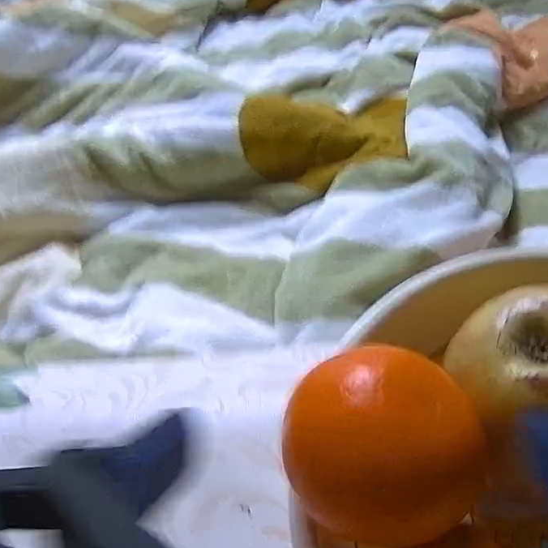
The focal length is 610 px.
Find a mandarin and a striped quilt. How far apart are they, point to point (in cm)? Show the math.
Mandarin: pixel (383, 443), depth ≈ 14.3 cm
Striped quilt: pixel (186, 146), depth ≈ 56.3 cm
Gap in the image plane ≈ 24.3 cm
Depth gap = 56.3 - 14.3 = 42.0 cm
Total distance = √(gap in the image plane² + depth gap²) = √(24.3² + 42.0²) = 48.5 cm
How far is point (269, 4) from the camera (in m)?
0.861
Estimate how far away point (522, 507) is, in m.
0.187
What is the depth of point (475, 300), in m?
0.234
